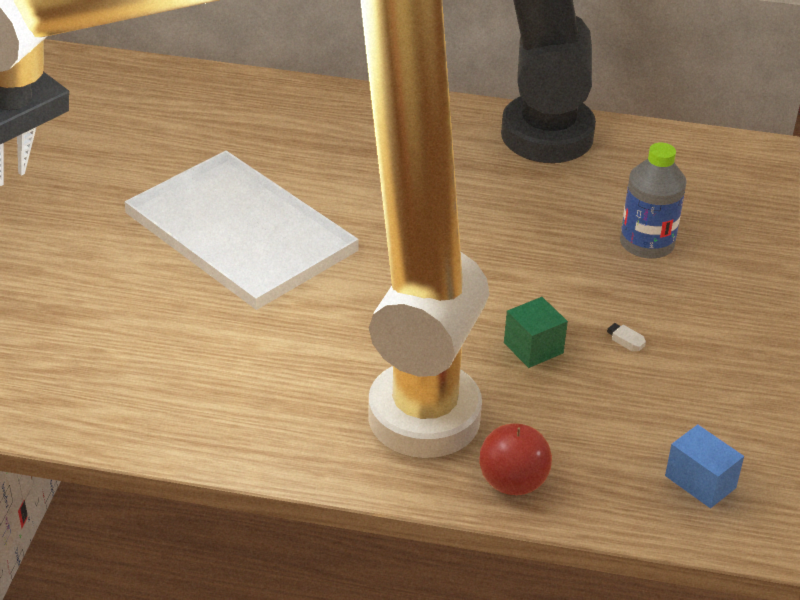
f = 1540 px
Tell me the distance between the camera and the block at (704, 466). Measure in feet.
4.9
dist the bottle at (653, 204) to the block at (704, 466) in feet?
1.2
What's the camera's distance to the cube at (535, 332) in feet?
5.4
depth of the plug at (626, 337)
Measure in feet.
5.6
What's the distance from my viewpoint to the bottle at (653, 204) in feet?
5.8
